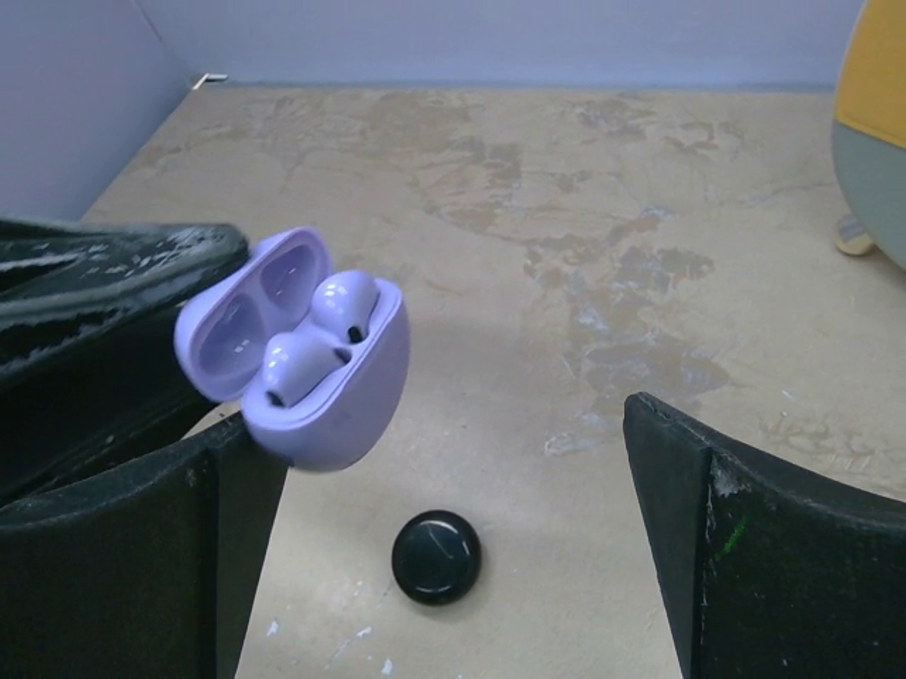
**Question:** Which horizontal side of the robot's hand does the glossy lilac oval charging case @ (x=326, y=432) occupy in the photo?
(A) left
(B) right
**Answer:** (A)

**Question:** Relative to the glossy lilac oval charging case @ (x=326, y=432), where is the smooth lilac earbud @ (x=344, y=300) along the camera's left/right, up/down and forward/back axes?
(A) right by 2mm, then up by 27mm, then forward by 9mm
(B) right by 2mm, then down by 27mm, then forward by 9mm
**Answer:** (A)

